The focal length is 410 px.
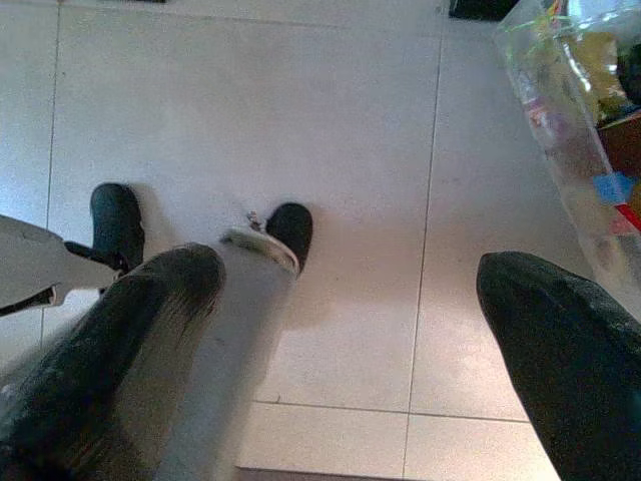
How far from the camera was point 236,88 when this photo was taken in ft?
2.011

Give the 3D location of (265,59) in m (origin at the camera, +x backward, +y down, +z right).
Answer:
(-0.611, -0.264, -0.082)

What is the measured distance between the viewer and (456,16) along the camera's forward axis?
59.0cm

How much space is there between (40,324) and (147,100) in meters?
0.398

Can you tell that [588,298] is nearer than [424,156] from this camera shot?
Yes

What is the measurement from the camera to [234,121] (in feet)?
2.020

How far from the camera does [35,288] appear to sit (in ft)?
1.312

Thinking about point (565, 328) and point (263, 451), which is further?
point (263, 451)

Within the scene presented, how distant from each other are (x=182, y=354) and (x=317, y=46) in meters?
0.615

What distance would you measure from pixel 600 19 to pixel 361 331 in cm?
48.2

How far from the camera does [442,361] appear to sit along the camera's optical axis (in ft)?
2.111

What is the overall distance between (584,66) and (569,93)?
28mm

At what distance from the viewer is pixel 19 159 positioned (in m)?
0.623

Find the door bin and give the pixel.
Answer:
(581, 119)

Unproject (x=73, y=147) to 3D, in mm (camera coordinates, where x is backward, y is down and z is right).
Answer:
(-621, -134, -378)

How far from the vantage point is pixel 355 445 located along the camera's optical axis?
0.658 m

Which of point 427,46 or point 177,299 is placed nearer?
point 177,299

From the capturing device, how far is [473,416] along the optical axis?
65.1cm
